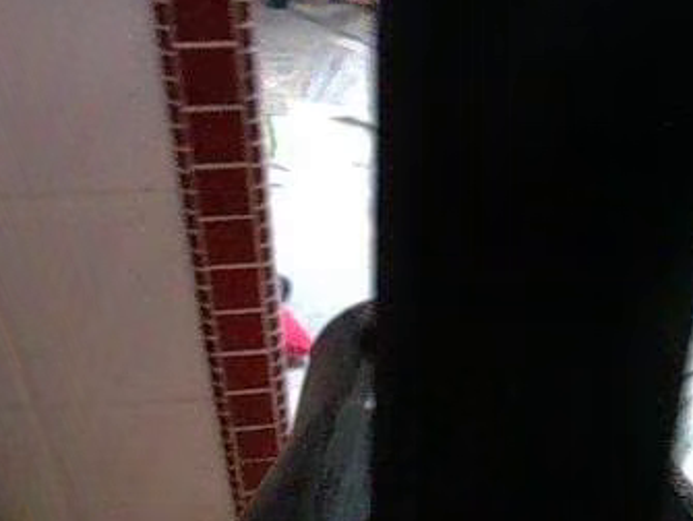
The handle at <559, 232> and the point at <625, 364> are 0.4 inches apart.
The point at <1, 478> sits 36.2 inches from the camera.
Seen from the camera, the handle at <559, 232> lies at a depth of 2.1 inches.
